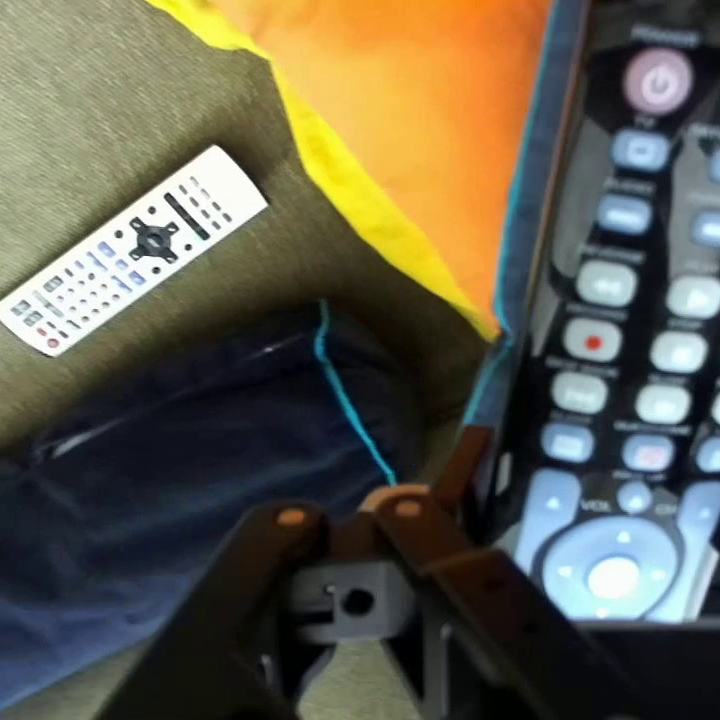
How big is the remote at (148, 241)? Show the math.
Actual size ~ 19.5 cm
Opposite edges: (17, 336), (243, 173)
Size in the image = sqrt((243 - 17)**2 + (336 - 173)**2) = 279 px
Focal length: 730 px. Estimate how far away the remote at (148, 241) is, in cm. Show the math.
Distance = focal length * actual size / size in the image = 730 * 19.5 / 279 = 51.0 cm
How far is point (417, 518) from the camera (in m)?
0.120
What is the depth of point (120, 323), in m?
0.525
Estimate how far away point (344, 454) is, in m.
0.480
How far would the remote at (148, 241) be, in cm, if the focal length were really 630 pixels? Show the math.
Distance = focal length * actual size / size in the image = 630 * 19.5 / 279 = 44.0 cm
